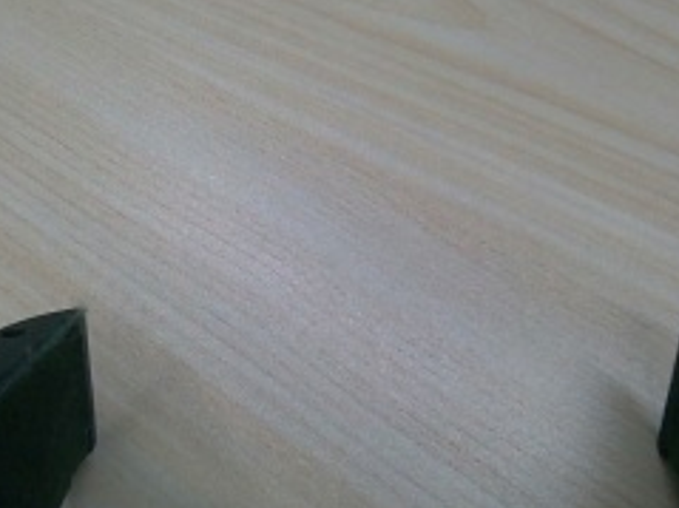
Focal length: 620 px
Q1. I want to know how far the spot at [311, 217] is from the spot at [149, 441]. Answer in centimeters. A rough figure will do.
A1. 5 cm

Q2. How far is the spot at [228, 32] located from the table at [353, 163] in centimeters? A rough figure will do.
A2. 5 cm

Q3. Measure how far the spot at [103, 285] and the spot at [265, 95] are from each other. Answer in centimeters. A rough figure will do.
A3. 5 cm

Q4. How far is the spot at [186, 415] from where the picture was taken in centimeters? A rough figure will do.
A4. 10 cm

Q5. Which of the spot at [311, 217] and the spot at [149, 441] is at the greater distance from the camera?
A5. the spot at [311, 217]

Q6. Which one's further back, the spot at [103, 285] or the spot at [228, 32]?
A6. the spot at [228, 32]

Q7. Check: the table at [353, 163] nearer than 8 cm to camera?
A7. nope

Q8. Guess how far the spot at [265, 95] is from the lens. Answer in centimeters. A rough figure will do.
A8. 13 cm

